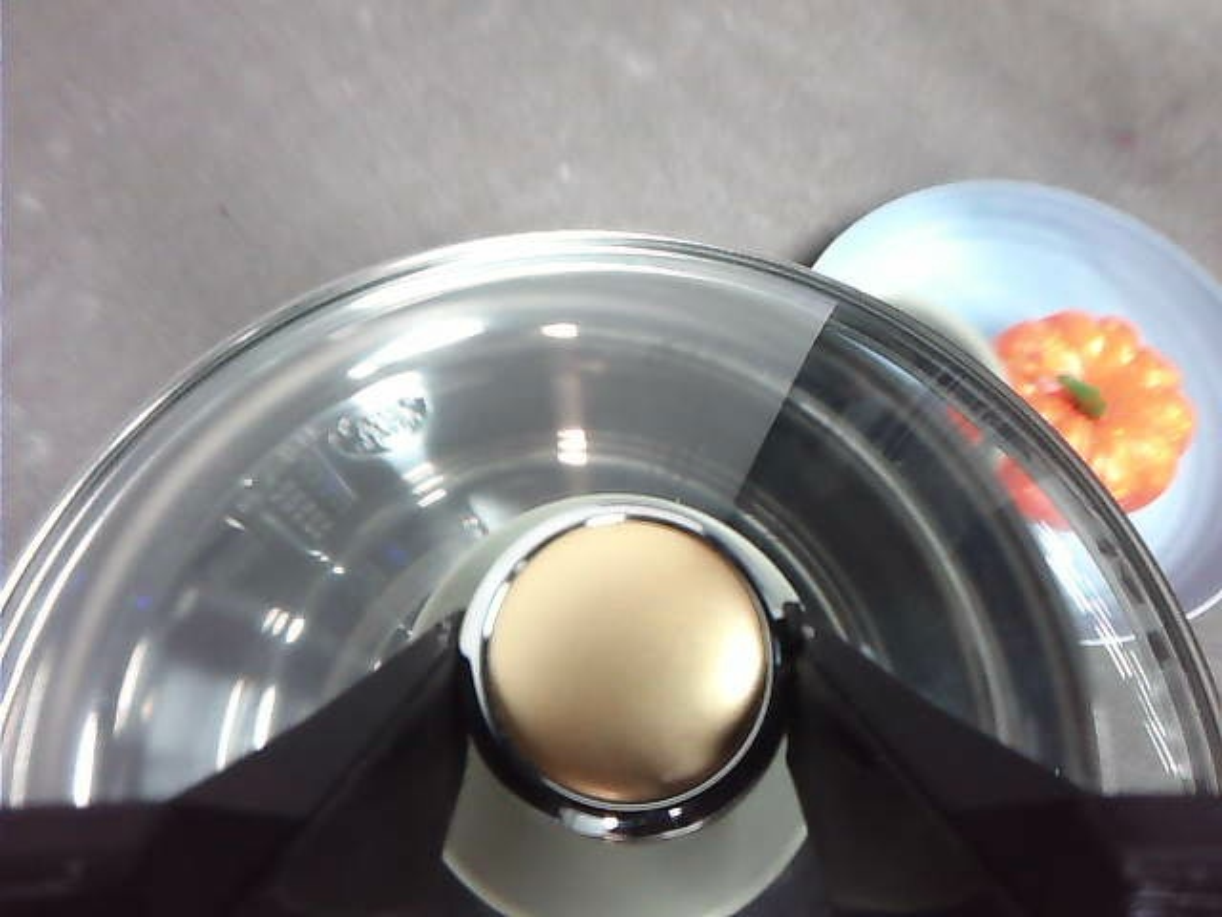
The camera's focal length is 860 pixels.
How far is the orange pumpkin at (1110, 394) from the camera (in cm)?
30.5
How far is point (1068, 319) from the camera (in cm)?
32.9
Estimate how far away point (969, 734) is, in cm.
9.1
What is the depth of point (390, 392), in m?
0.17
